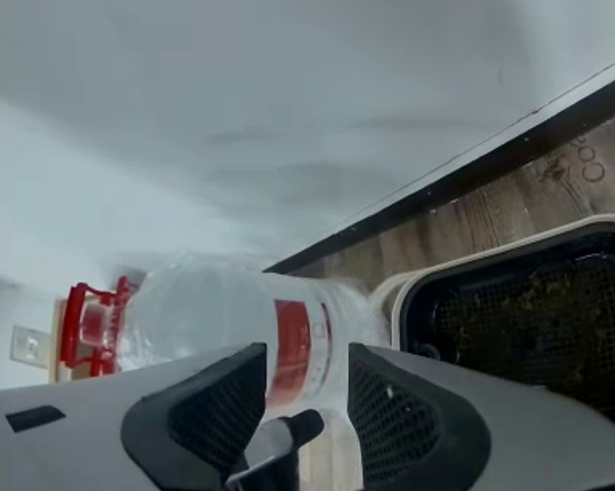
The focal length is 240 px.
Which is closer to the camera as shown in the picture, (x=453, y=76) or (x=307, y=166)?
(x=453, y=76)

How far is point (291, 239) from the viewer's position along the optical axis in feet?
1.944

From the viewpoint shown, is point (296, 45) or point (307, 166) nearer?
point (296, 45)

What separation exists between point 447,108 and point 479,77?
0.051m

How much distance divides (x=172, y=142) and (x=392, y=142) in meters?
0.290

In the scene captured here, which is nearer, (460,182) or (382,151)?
(382,151)

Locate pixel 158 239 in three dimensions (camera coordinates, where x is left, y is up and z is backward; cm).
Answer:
(38.3, 1.0, -56.2)

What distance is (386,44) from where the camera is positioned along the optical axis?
0.173 meters

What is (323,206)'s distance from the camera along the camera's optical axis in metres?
0.449

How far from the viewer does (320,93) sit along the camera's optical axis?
0.742ft

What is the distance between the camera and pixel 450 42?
0.534ft

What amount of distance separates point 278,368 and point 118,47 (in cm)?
41.6

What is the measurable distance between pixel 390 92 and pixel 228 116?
0.182 metres

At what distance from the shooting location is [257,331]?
1.066 feet

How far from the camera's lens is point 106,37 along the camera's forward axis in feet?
0.440

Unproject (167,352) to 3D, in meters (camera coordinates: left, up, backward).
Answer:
(0.170, -0.134, -0.263)

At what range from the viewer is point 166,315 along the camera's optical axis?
282 millimetres

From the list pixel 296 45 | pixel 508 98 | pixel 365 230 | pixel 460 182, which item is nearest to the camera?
pixel 296 45

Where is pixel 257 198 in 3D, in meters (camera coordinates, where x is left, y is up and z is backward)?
(0.087, 0.083, -0.415)

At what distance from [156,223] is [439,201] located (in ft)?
1.925

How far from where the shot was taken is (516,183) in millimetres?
319

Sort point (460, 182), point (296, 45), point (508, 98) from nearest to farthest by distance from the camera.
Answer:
point (296, 45) → point (508, 98) → point (460, 182)

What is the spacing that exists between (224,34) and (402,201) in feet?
1.246
